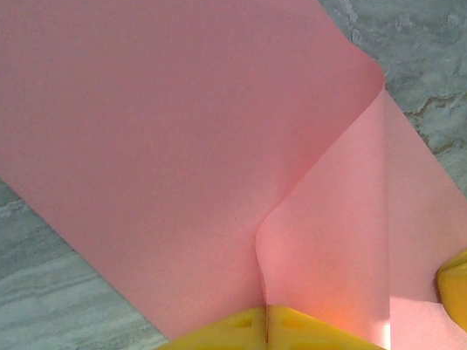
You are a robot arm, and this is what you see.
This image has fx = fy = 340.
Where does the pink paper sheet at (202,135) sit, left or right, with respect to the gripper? left
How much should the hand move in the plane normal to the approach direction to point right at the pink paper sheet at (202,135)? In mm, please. left: 17 millimeters; up: 47 millimeters
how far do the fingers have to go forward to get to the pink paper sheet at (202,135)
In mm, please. 22 millimeters
